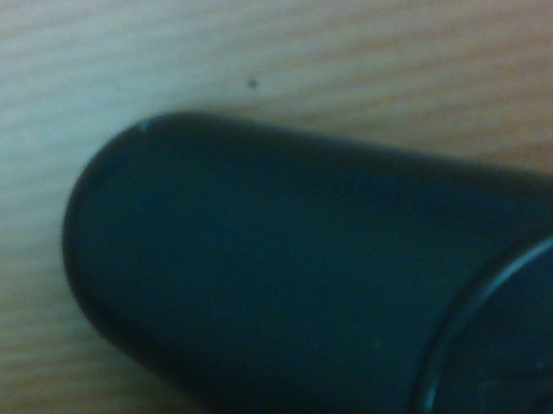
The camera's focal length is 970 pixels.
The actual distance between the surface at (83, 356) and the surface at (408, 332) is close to 68 mm.
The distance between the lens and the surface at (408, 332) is 88 mm.
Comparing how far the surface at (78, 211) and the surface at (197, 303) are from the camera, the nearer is the surface at (197, 303).
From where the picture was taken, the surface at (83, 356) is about 142 mm away.
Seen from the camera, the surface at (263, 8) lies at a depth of 139 mm.
